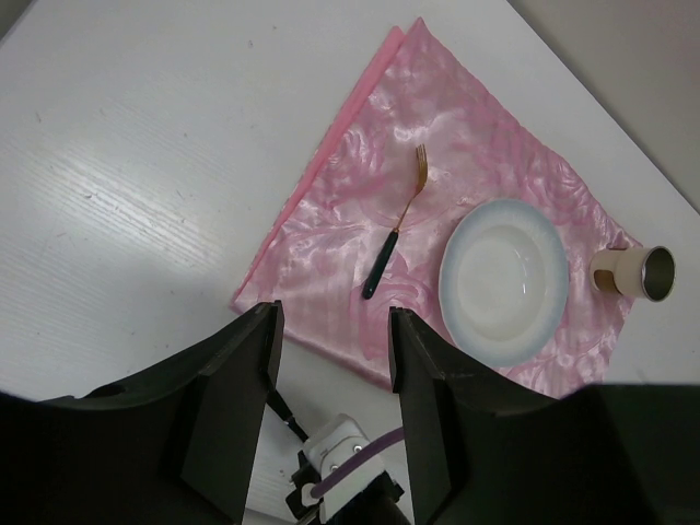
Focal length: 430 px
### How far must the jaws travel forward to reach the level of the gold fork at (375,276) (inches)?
Estimated 8.6 inches.

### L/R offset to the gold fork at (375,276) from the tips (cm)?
I'd say 3.3 centimeters right.

